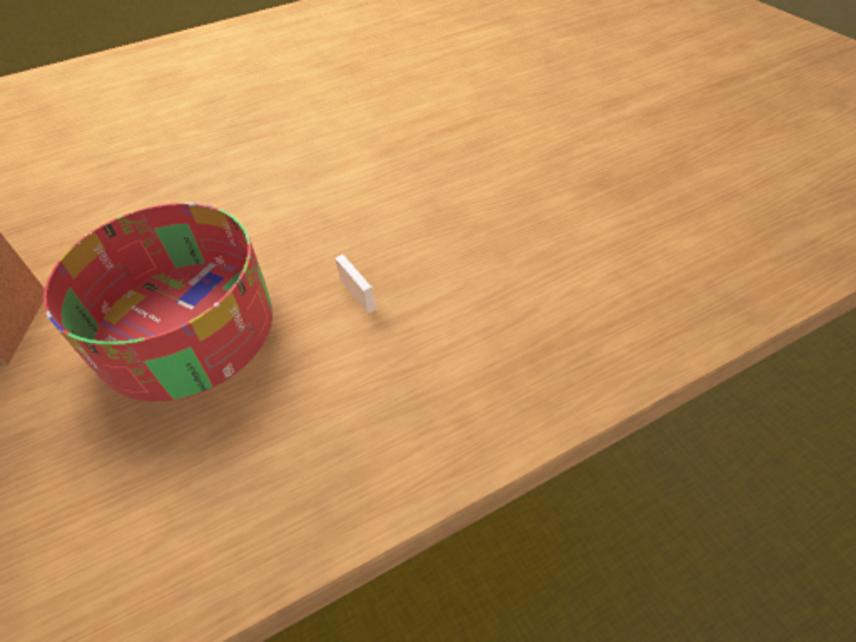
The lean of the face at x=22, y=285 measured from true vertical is 0°.
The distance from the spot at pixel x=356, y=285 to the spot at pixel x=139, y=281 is 21.0 cm.
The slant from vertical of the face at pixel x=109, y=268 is 1°.
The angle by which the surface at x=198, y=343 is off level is 90°.
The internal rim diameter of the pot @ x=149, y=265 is 15.1 cm.
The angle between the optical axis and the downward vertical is 41°.
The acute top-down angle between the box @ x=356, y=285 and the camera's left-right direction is 56°.
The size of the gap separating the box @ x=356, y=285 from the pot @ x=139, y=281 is 6.3 cm.
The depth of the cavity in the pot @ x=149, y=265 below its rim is 6.9 cm.
